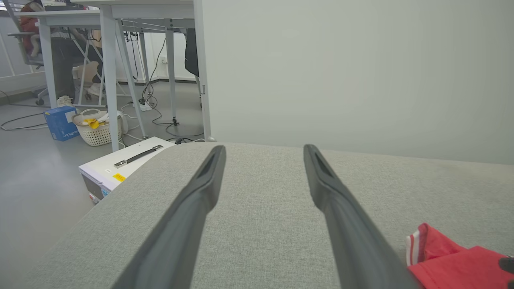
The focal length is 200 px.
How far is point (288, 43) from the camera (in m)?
0.56
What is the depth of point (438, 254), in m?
0.19
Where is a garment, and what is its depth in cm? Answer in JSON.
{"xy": [450, 266], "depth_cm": 17.2}
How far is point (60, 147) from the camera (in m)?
1.07
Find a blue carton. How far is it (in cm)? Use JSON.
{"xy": [58, 115], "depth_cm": 107.0}
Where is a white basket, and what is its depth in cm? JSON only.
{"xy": [95, 137], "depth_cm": 104.5}
